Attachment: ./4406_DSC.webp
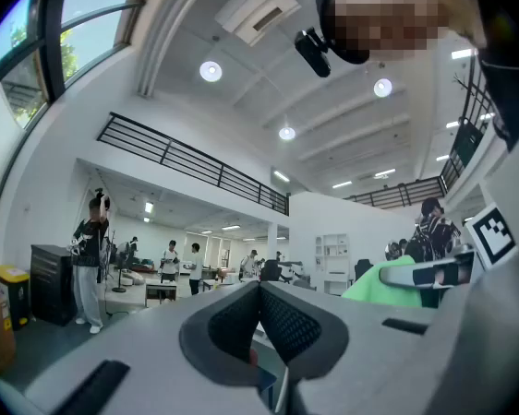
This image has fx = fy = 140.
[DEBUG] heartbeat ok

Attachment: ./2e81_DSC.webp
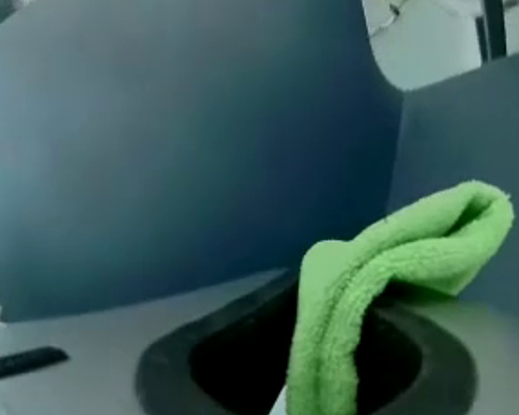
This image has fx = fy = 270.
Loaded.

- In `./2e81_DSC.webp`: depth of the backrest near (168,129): 0.24 metres.
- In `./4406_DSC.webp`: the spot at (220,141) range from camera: 3.84 metres.
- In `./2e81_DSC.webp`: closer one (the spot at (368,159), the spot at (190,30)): The spot at (190,30).
